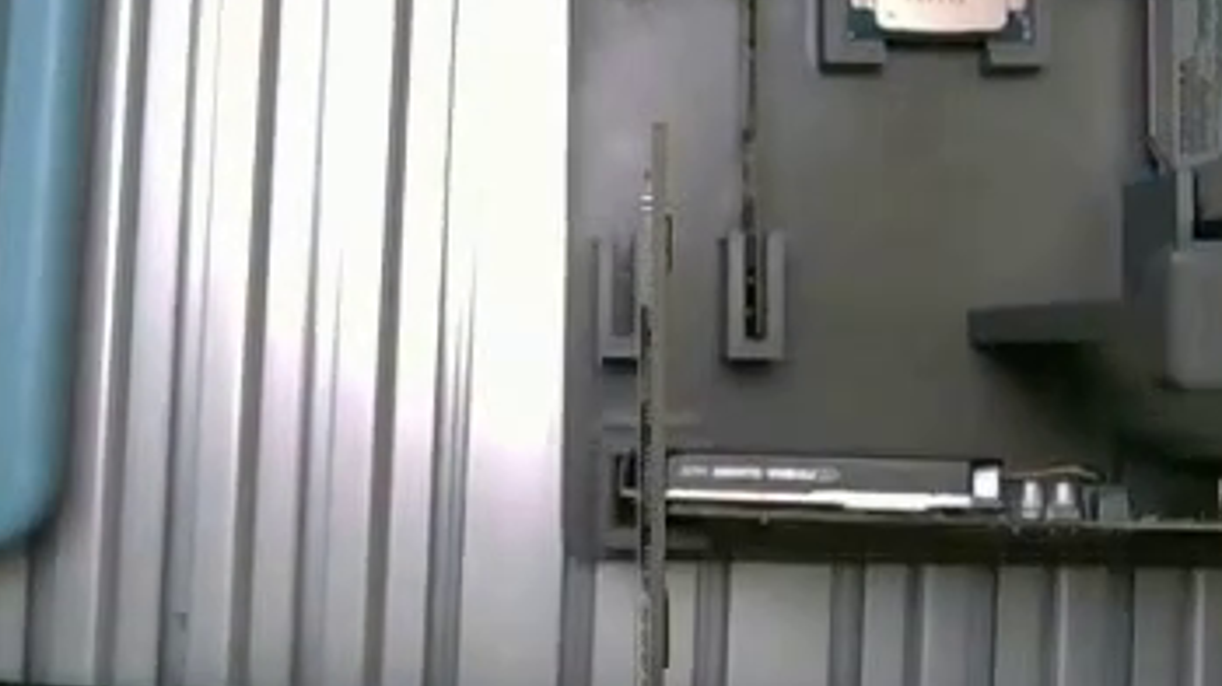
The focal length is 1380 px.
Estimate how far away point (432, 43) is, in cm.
41.5
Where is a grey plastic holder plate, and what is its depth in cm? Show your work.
Location: (933, 187)
Edges: (573, 185), (1119, 190)
Size in the image = √((1119 - 573)² + (190 - 185)²) = 546 px
True size ≈ 15.9 cm
Distance = focal length × true size / size in the image = 1380 × 15.9 / 546 = 40.2 cm
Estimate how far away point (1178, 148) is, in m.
0.374
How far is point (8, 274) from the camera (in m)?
0.378
